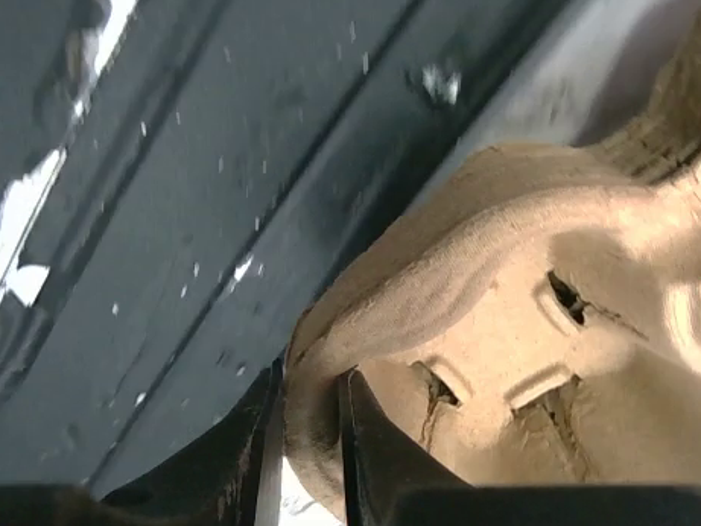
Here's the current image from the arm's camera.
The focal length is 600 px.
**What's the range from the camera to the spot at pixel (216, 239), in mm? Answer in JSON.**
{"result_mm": 189}

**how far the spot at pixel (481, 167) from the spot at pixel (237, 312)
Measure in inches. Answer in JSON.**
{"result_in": 3.9}

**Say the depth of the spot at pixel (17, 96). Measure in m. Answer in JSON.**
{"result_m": 0.165}

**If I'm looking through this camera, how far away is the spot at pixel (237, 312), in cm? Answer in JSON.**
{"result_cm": 20.1}

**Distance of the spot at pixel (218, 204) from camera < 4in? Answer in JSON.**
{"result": false}

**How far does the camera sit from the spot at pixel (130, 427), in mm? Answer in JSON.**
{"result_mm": 217}

